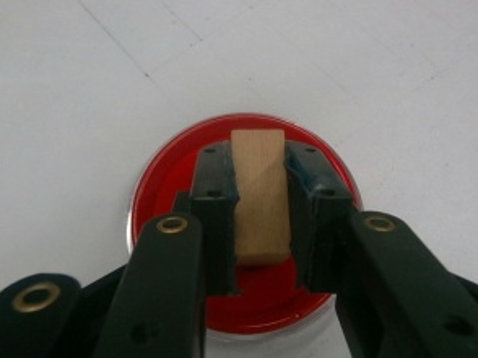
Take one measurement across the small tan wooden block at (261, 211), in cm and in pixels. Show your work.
Real span ≈ 4.0 cm
Edges: (258, 131), (264, 264)
Span in pixels = sqrt((264 - 258)^2 + (264 - 131)^2) = 133 px
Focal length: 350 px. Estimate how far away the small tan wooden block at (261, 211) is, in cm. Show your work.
Distance from the camera = focal length * real span / span in pixels = 350 * 4.0 / 133 = 10.5 cm
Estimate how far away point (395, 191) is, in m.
0.135
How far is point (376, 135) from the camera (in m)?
0.144
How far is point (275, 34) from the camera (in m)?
0.163
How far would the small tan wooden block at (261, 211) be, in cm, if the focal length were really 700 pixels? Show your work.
Distance from the camera = focal length * real span / span in pixels = 700 * 4.0 / 133 = 21.1 cm
